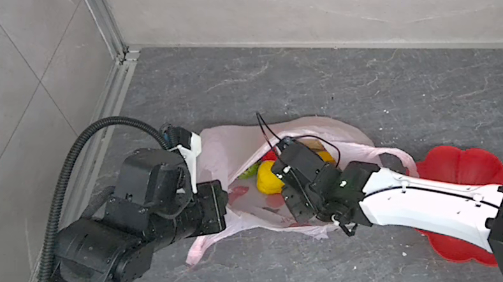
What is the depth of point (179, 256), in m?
0.88
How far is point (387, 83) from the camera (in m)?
1.16
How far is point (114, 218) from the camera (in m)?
0.50
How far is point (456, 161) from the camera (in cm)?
98.4
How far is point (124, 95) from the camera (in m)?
1.14
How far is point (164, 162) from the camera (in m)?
0.51
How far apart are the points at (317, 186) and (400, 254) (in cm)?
31.9
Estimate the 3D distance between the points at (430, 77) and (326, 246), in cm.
50.7
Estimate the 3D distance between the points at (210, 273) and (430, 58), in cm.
74.0
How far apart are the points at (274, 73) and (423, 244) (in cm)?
54.5
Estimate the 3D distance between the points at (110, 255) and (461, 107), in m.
0.86
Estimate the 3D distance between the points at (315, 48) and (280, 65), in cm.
10.7
